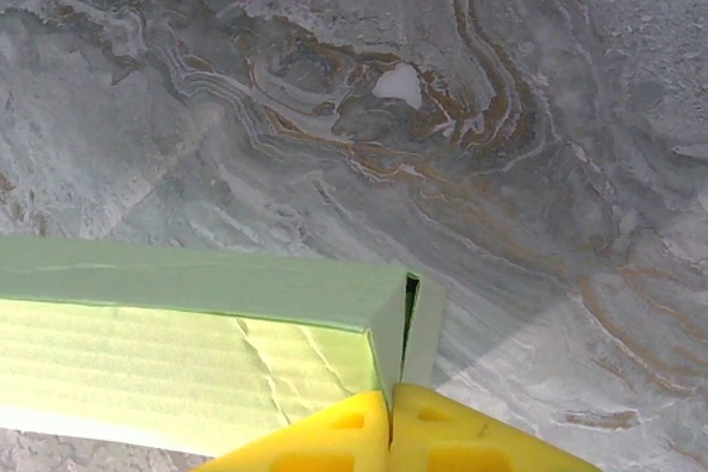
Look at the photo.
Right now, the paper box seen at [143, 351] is 1.8in from the gripper tips.
